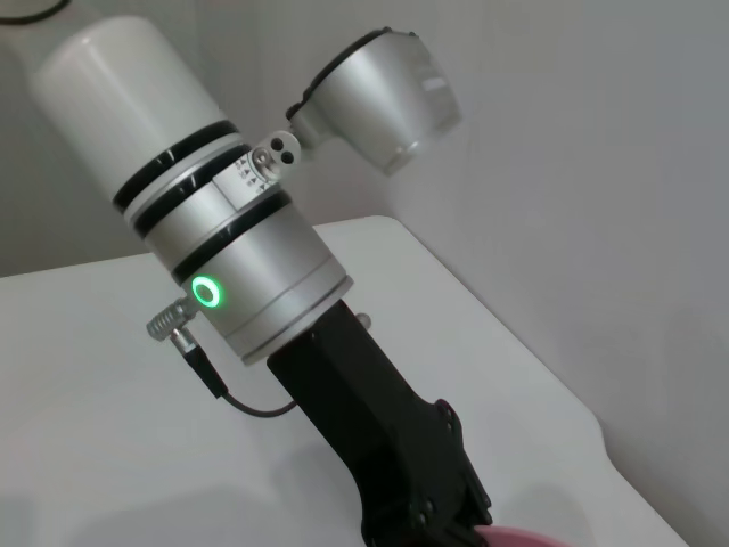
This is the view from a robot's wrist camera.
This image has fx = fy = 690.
The point at (133, 520) appears at a camera distance of 46.1 centimetres.
The point at (56, 439) appears at a camera distance of 51.4 centimetres.
The point at (558, 432) appears at a camera distance of 59.2 centimetres.
